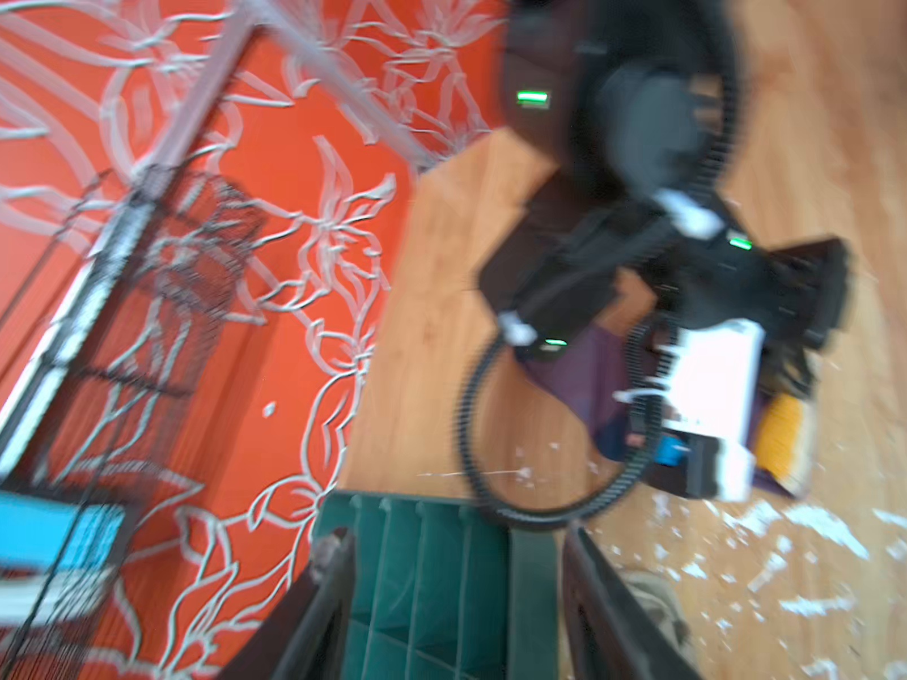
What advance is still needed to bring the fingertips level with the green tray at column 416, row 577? about 0.171 metres
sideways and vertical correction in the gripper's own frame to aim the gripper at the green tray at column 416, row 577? left 0.031 metres, then down 0.284 metres
